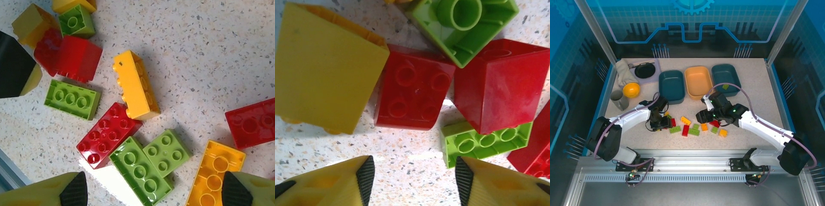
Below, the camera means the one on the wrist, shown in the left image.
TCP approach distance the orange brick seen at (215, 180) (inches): 3.1
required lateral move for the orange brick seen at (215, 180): right
